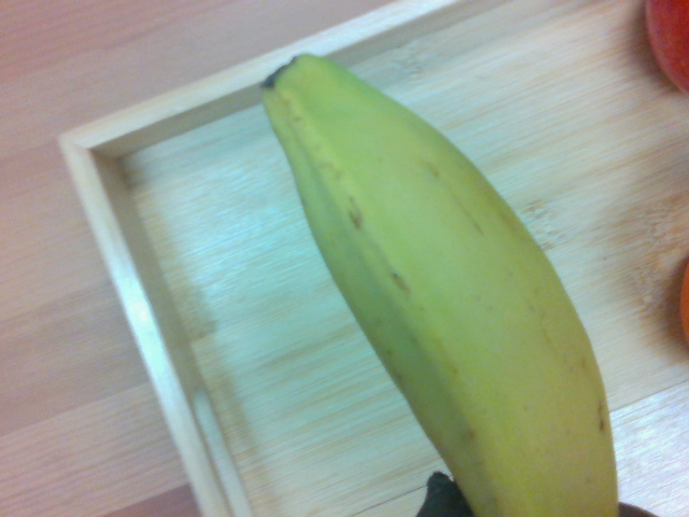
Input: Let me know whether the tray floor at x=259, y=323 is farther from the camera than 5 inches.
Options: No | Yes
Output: Yes
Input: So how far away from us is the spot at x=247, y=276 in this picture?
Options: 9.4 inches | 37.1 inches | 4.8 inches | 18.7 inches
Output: 9.4 inches
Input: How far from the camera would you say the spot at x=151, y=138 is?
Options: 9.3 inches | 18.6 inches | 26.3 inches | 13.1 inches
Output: 9.3 inches
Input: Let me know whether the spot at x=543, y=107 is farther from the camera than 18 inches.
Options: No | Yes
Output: No
